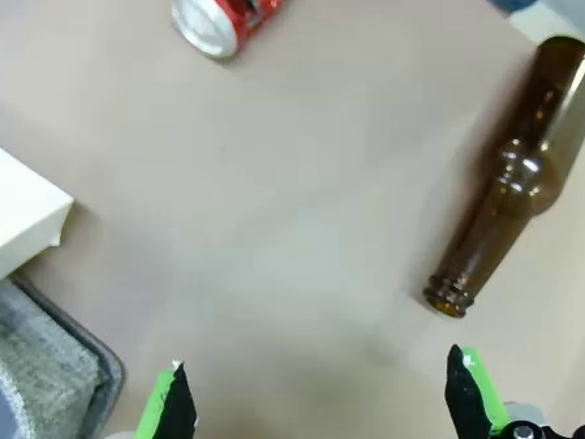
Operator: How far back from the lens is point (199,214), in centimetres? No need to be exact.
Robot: That's 25 cm.
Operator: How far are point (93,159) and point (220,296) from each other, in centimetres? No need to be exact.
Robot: About 11 cm.
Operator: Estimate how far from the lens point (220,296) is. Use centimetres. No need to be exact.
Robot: Its depth is about 25 cm.
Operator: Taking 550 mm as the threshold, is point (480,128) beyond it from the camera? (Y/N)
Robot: N
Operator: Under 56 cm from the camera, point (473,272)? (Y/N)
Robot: Y
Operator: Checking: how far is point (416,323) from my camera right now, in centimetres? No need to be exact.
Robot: 26 cm from the camera.
